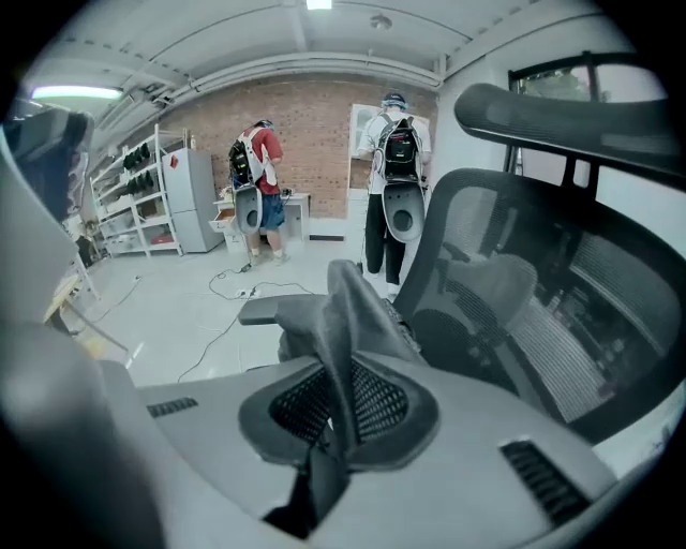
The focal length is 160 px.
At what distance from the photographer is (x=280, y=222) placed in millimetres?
1568

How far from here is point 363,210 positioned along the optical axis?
1.744 meters

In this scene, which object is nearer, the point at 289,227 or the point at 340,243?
the point at 289,227

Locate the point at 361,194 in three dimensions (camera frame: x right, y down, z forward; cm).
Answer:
(23.4, -92.1, 185.1)

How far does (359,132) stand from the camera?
1585mm

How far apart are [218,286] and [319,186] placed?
1828 millimetres

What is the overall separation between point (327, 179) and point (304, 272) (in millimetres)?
1394

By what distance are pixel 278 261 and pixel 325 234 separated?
0.981 meters

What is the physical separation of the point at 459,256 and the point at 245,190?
5.177ft

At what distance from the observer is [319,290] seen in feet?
4.856

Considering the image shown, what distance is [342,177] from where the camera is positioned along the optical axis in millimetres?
2118

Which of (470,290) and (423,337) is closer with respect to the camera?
(470,290)

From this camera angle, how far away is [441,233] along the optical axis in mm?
287

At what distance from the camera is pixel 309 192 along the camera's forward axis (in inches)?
86.36

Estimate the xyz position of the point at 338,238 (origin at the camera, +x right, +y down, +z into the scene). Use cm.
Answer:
(-6.7, -51.1, 254.9)

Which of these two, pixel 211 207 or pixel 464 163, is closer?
pixel 464 163

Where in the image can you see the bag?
[341,306]

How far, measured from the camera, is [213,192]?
195.0cm
